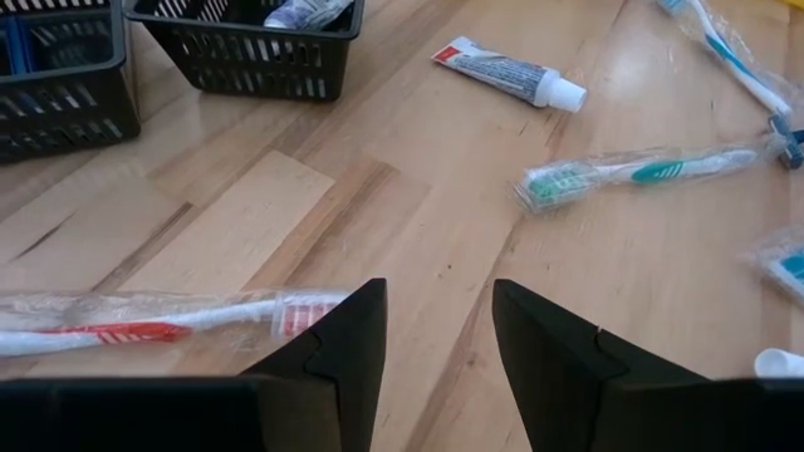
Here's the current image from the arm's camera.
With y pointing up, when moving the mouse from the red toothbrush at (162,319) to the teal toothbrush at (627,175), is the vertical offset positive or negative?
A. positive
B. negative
A. positive
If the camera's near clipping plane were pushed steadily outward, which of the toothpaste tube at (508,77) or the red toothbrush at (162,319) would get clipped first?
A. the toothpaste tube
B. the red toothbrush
B. the red toothbrush
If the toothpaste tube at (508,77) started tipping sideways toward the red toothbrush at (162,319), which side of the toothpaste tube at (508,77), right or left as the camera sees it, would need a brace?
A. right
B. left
B. left
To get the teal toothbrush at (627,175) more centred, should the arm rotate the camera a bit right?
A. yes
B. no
A. yes
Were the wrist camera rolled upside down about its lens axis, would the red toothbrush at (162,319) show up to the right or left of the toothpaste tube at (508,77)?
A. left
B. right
B. right
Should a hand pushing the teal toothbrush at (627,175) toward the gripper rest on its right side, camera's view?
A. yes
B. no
A. yes
